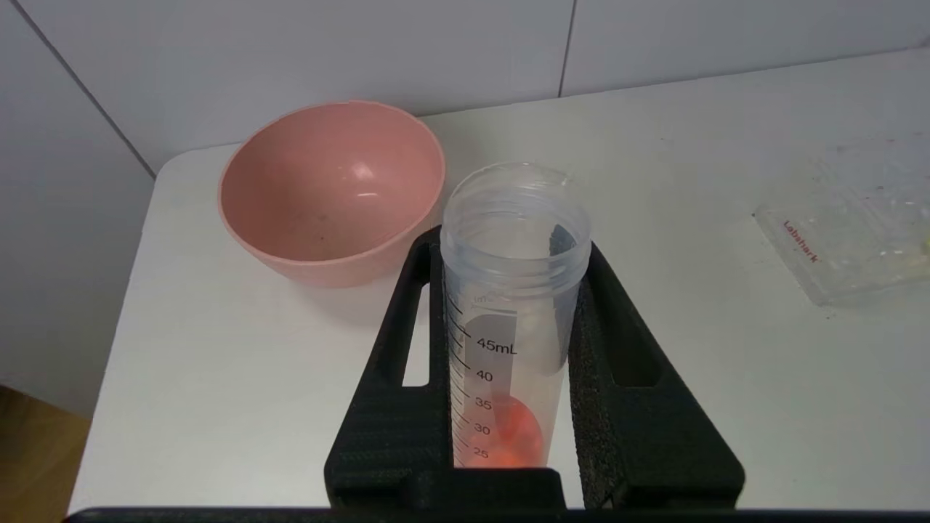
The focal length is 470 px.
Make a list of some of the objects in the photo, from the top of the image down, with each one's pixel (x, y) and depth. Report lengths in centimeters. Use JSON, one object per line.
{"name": "pink bowl", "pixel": [338, 194], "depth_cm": 38.3}
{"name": "clear plastic bag", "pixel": [856, 220], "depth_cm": 36.3}

